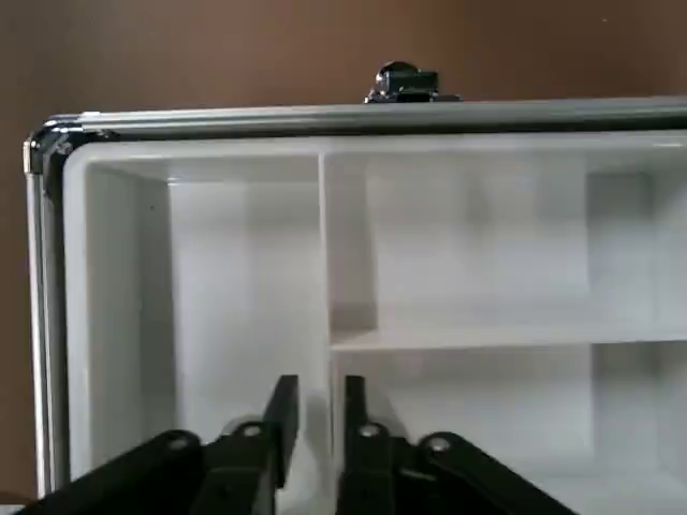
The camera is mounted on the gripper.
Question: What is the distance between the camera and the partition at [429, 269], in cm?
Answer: 17.7

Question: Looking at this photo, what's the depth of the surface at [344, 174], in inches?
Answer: 6.7

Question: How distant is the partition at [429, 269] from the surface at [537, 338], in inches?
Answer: 2.1

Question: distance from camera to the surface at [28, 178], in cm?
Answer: 13.3

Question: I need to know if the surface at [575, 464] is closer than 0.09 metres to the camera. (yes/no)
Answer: no

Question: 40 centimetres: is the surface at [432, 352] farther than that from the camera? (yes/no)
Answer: no

